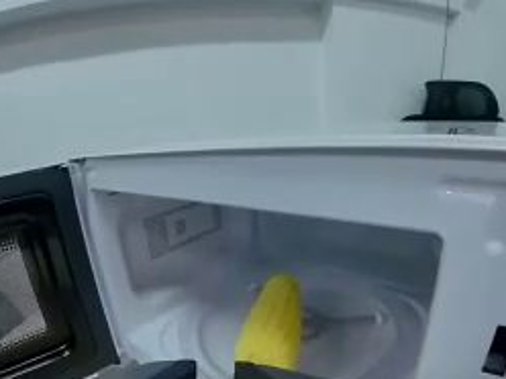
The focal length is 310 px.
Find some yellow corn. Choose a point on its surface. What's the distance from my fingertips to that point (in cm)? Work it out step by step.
Where the fingertips would meet: at (201, 362), depth ≈ 10.7 cm
Yellow corn: at (270, 322), depth ≈ 25.6 cm
Ahead = object depth - fingertip depth = 25.6 - 10.7 = 14.9 cm
Right of the fingertips ≈ 5.0 cm
Down from the fingertips ≈ 3.8 cm
Straight-line distance = √(ahead² + right² + down²) = √(14.9² + 5.0² + 3.8²) = 16.2 cm
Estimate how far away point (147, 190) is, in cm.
21.6
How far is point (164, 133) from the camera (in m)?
1.087
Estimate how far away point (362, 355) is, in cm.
26.6
